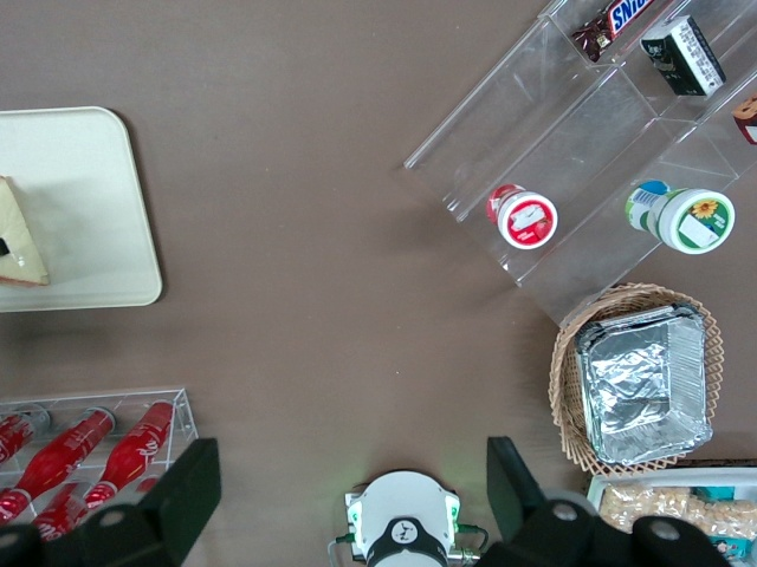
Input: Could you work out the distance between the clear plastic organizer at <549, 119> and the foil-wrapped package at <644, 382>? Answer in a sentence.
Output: I'd say 35.9 cm.
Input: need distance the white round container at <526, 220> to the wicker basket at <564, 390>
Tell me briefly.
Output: approx 35.9 cm
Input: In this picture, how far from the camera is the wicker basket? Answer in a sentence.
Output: The camera is 67.4 cm from the wicker basket.
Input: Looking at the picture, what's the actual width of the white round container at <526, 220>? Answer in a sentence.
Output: I'd put it at 4.7 cm.
